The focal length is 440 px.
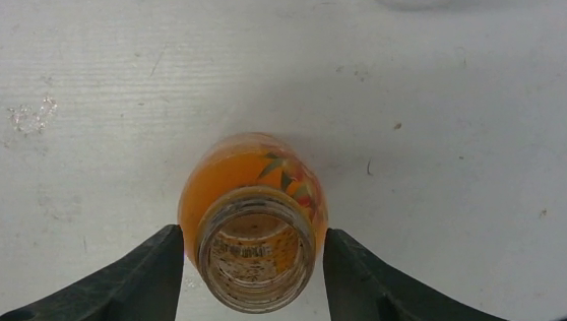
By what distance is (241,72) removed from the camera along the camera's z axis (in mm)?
240

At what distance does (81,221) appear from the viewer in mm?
241

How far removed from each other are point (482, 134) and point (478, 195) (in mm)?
36

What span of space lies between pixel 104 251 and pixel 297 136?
0.419 ft

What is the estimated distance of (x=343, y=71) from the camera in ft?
0.81

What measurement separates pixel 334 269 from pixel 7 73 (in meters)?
0.20

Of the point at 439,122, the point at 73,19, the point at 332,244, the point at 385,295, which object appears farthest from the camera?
the point at 439,122

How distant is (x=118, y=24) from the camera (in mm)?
230

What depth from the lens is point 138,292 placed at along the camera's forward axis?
0.301 ft

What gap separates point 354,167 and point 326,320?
0.10m

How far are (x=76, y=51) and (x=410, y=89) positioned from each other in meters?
0.18

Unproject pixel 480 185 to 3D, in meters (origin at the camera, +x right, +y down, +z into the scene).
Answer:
(0.115, 0.015, 0.265)

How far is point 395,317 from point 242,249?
0.08 meters

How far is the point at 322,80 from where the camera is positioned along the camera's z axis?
0.25 metres

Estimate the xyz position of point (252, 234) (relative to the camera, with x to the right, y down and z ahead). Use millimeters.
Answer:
(-11, 25, 151)

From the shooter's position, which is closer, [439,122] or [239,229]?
[239,229]

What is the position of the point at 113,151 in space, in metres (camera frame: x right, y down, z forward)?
(-0.093, -0.005, 0.238)

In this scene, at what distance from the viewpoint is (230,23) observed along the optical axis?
0.24 metres

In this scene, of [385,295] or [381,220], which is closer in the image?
[385,295]

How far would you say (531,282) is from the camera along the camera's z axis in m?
0.28

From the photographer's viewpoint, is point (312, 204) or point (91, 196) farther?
point (91, 196)

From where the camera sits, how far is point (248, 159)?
6.53 inches

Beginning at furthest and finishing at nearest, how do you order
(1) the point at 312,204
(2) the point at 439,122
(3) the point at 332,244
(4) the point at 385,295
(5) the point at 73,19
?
(2) the point at 439,122, (5) the point at 73,19, (1) the point at 312,204, (3) the point at 332,244, (4) the point at 385,295
